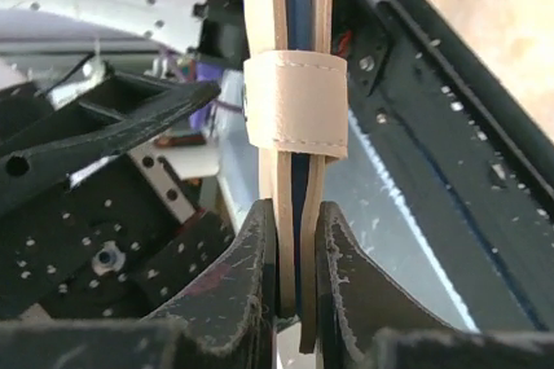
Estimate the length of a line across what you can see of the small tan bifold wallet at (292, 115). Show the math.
Actual size ≈ 2.2 cm
Endpoints: (246, 117), (347, 114)
Size in pixels = √((347 - 246)² + (117 - 114)²) = 101 px
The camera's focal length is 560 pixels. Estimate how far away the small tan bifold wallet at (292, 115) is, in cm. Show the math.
Distance from the camera = focal length × actual size / size in pixels = 560 × 2.2 / 101 = 12.2 cm
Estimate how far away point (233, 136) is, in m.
0.99
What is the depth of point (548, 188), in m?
0.36
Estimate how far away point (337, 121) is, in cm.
12.0
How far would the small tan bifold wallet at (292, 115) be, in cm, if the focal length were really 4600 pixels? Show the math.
Distance from the camera = focal length × actual size / size in pixels = 4600 × 2.2 / 101 = 100.2 cm
